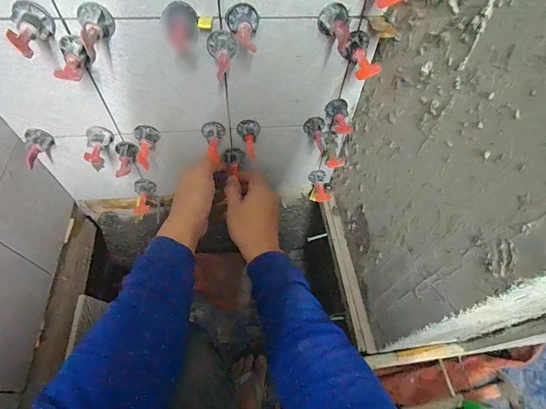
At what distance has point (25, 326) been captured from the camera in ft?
1.273

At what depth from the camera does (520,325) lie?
33.5cm

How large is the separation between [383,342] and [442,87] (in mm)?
320

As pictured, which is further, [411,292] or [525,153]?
[411,292]

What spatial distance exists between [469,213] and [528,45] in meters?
0.115

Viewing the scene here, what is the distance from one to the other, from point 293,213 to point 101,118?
0.443 m

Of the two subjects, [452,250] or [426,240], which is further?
[426,240]

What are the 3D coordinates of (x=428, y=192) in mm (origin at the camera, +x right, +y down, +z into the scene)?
(145, -11, 283)

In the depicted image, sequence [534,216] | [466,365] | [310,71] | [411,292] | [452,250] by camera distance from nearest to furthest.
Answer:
[534,216] < [452,250] < [411,292] < [310,71] < [466,365]

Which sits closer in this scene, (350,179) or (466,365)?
(350,179)

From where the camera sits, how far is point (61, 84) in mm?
352

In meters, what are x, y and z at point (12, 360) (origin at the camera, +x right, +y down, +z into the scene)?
(-0.309, 0.185, 0.358)

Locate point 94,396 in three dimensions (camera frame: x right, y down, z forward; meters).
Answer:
(-0.151, 0.163, 0.256)

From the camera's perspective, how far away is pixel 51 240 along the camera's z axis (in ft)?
1.501

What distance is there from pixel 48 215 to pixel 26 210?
0.150ft

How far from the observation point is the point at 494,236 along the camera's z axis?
211mm

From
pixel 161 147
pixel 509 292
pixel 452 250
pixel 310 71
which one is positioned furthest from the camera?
pixel 161 147

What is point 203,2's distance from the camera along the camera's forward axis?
0.964 ft

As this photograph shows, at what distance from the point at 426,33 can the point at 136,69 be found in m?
0.300

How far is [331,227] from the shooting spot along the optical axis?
53.7cm

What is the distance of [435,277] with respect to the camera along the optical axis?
11.11 inches

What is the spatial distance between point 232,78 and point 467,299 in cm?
33.3

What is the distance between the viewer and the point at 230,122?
427mm
